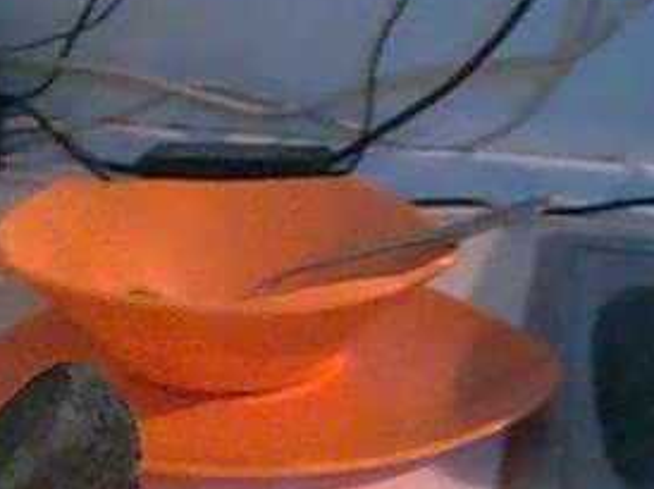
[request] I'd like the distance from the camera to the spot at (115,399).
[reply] 9.8cm
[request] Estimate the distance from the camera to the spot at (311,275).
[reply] 44.3cm
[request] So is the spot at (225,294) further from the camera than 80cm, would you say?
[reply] Nope
